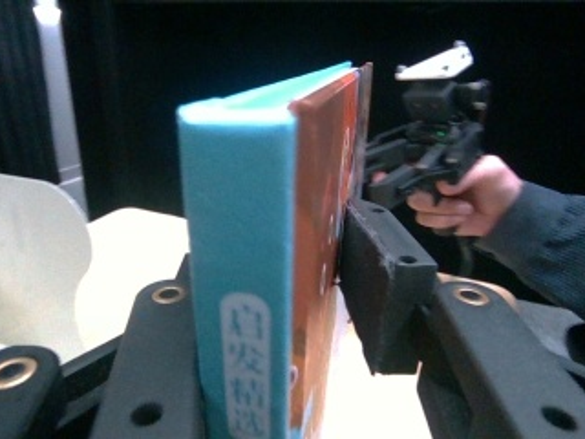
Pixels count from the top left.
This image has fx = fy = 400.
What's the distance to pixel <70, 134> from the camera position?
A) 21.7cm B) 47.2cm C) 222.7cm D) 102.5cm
C
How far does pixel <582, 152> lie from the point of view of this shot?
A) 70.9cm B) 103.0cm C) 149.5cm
B
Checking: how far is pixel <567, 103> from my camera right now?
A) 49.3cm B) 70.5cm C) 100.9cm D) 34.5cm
C
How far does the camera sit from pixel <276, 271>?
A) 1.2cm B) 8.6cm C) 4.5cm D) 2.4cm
C
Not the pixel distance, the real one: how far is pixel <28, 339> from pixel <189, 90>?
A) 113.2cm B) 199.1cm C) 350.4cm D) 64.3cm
A
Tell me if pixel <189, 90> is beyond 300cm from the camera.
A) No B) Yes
A
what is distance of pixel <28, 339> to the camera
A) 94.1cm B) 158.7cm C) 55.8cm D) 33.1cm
D
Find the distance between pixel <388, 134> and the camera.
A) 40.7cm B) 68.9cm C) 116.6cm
A
